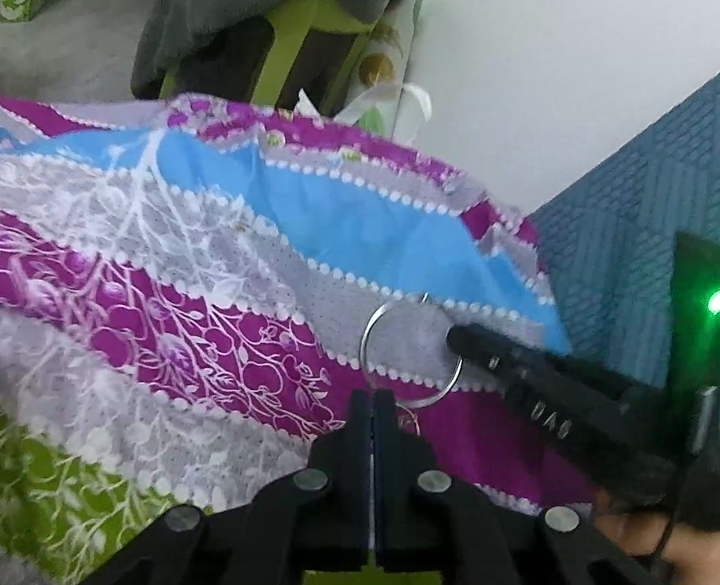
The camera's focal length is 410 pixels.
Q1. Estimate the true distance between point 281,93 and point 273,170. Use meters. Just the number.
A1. 0.387

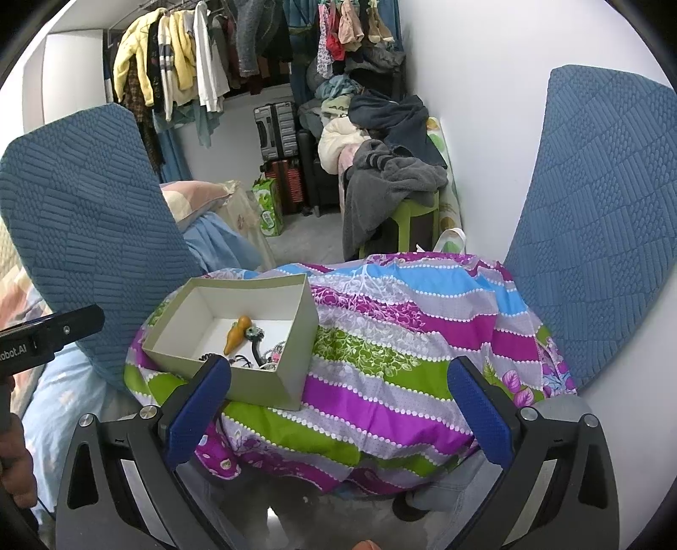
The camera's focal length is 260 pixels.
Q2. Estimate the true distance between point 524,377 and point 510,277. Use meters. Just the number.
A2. 0.252

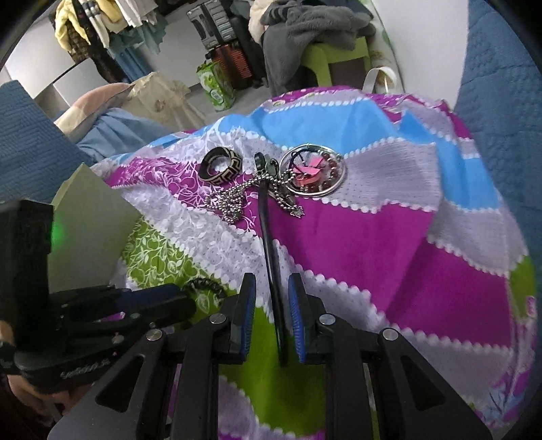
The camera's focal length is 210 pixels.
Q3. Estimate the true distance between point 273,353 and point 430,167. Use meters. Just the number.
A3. 0.157

